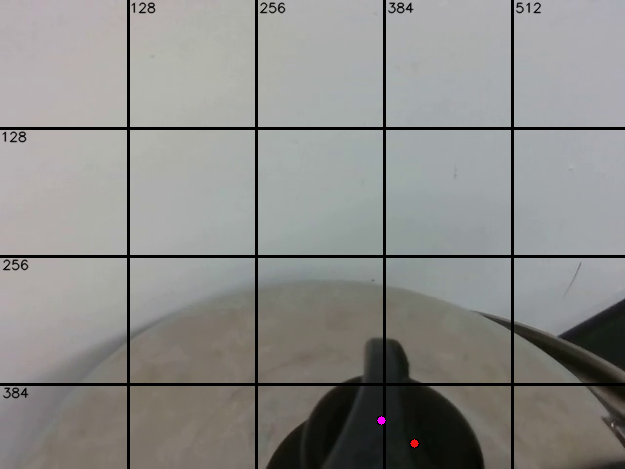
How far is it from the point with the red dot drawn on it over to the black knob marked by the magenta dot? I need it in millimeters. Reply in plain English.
Approximately 6 millimeters.
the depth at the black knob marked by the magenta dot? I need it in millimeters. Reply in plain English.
Close to 81 millimeters.
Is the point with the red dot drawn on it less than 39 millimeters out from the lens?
no
